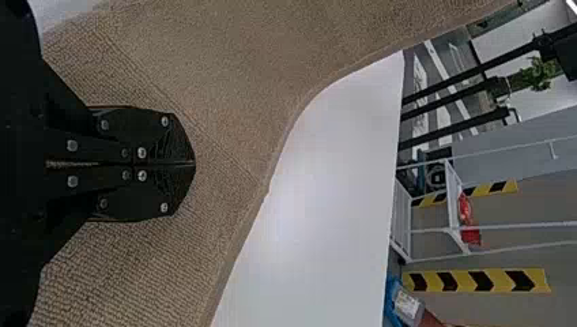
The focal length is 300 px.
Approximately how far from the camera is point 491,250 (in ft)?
5.650

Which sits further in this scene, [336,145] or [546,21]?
[546,21]

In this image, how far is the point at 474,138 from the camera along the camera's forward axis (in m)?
2.409

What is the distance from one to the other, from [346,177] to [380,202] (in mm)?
79

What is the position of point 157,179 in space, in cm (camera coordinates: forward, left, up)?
(17.2, 7.9, -1.0)

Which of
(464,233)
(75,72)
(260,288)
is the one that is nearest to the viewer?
(75,72)

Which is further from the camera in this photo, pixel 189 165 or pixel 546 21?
pixel 546 21

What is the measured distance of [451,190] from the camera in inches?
73.43

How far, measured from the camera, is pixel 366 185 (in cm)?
38.8

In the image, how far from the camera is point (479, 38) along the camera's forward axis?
320.94 inches

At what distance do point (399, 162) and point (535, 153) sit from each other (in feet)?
3.048

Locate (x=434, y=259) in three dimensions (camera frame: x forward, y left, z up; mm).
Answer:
(1964, -948, -651)

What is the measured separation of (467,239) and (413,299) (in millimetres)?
498

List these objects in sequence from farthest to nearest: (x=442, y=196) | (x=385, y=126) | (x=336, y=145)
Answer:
(x=442, y=196) → (x=385, y=126) → (x=336, y=145)

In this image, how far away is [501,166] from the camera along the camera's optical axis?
2.088 metres

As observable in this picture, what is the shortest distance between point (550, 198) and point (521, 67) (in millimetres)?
7094

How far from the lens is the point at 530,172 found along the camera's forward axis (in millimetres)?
1938

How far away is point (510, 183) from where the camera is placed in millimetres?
1975

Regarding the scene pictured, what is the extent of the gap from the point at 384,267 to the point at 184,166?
0.279 metres

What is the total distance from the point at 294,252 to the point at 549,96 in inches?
393.73

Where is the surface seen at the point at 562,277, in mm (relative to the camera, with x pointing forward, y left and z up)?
(1519, -1394, -594)

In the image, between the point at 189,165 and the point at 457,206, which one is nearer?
the point at 189,165

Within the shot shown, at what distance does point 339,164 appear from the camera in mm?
356
